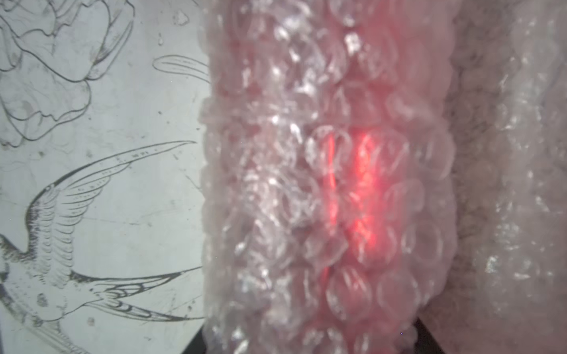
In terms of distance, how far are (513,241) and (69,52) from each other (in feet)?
0.70

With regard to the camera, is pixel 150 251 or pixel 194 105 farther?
pixel 150 251

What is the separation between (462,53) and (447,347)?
0.339 feet

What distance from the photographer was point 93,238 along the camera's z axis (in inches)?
6.26

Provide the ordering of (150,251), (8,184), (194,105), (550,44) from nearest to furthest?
(550,44) → (194,105) → (150,251) → (8,184)

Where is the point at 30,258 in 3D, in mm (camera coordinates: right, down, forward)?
(-148, 45, 179)

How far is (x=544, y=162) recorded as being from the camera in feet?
0.27

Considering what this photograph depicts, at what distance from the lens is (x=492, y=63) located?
82 mm

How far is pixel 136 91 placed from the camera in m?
0.14

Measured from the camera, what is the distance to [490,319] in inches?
3.74

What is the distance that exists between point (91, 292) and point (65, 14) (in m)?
0.14

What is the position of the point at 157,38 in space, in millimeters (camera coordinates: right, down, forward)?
(-57, -59, 126)

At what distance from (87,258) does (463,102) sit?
197 millimetres

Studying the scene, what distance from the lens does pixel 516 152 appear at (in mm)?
84

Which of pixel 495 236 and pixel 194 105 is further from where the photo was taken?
pixel 194 105

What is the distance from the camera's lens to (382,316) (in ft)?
0.20

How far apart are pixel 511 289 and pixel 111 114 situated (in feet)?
0.61

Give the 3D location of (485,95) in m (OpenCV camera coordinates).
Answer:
(0.070, -0.026, 0.084)

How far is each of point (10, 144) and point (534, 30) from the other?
256 millimetres

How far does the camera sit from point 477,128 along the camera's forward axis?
0.09m

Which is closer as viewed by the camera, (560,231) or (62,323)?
(560,231)

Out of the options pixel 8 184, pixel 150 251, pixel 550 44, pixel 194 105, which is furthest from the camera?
pixel 8 184

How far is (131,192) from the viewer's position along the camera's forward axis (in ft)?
0.48
